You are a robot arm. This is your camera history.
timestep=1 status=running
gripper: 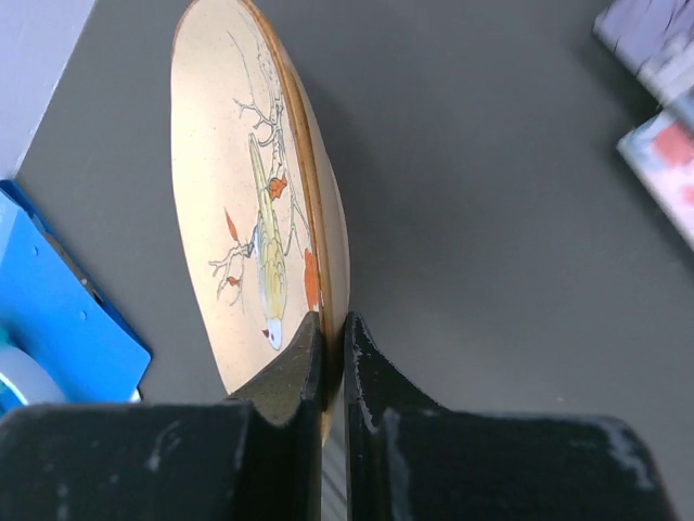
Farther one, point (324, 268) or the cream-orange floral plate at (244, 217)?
The cream-orange floral plate at (244, 217).
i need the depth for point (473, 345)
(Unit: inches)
Roughly 9 in.
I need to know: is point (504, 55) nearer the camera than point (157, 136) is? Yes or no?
Yes.
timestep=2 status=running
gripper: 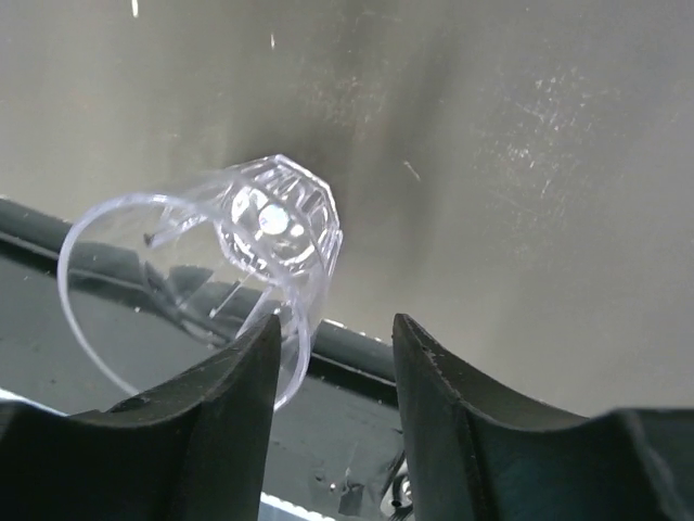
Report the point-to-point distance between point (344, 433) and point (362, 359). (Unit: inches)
Roughly 2 in.
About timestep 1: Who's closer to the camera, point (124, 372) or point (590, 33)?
Point (590, 33).
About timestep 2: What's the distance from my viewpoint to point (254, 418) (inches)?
Roughly 4 in.
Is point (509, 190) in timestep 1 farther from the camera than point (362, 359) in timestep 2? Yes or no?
No.
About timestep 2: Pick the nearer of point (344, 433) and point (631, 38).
Point (631, 38).
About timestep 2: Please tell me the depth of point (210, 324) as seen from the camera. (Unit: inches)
Roughly 10 in.
